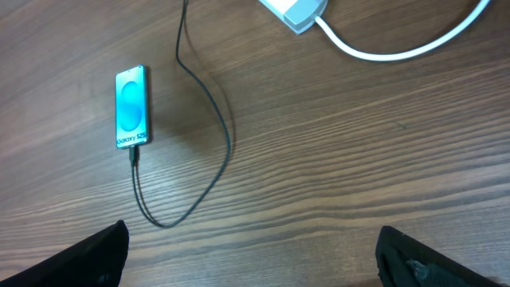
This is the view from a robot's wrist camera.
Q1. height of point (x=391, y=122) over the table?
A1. Its height is 0.0 cm.

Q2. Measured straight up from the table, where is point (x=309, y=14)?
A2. Its height is 2.3 cm.

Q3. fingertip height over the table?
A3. I'd estimate 25.7 cm.

